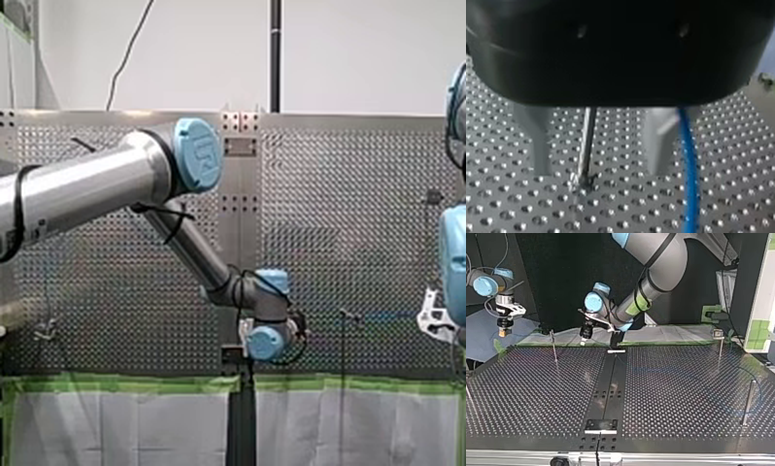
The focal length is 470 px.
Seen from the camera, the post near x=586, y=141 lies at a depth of 316 millimeters.
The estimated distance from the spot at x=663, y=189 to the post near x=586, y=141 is 67 millimeters.
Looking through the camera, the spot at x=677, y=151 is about 400 millimeters away.
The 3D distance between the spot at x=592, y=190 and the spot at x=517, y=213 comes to 60 millimeters.
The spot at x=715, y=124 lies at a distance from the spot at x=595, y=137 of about 140 millimeters.
